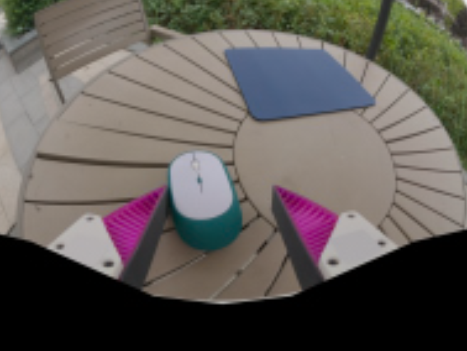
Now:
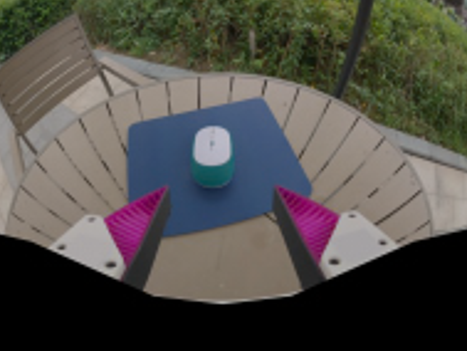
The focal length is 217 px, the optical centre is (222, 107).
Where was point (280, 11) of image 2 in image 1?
[305, 18]
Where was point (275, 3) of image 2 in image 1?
[300, 11]
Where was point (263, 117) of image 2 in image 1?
[329, 60]
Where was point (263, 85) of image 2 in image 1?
[321, 45]
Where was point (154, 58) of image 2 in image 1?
hidden
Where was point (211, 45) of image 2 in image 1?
hidden
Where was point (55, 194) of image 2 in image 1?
[143, 92]
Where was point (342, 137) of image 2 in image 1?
[382, 81]
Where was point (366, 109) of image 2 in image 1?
hidden
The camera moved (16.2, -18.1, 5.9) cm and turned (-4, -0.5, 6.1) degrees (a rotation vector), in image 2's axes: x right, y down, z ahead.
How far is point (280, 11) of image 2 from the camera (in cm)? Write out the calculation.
Match in image 1: (305, 18)
Lens distortion: too large to triangulate
Estimated depth ≈ 129.4 cm
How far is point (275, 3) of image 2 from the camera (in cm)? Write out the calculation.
Match in image 1: (300, 11)
Lens distortion: too large to triangulate
Estimated depth ≈ 129.1 cm
